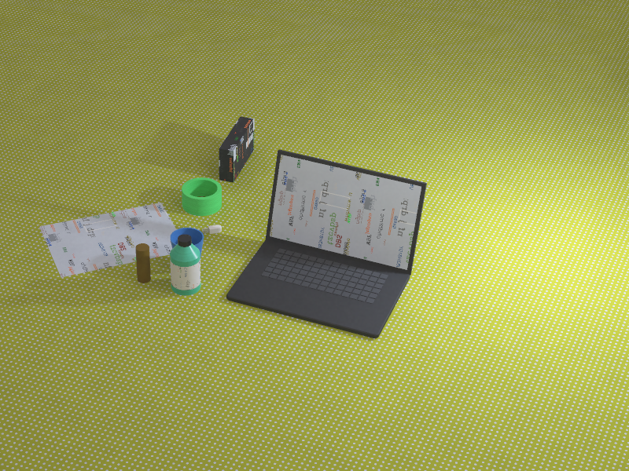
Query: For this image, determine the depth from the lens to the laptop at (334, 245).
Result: Roughly 3.09 metres.
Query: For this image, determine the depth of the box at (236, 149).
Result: Roughly 3.32 metres.
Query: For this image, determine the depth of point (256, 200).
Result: Roughly 3.29 metres.
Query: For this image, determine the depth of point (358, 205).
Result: Roughly 3.04 metres.
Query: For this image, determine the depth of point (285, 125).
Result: Roughly 3.59 metres.
